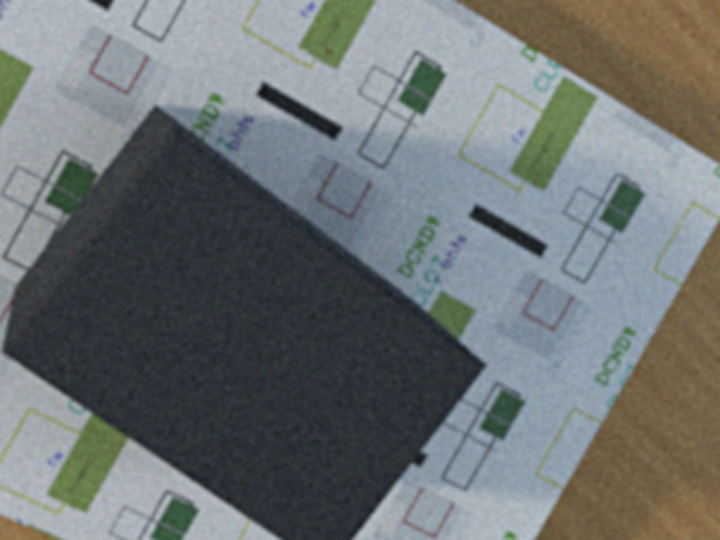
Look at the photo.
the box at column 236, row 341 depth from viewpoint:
22.3 centimetres
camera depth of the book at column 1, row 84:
25.6 centimetres
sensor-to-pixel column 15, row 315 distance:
23.2 centimetres
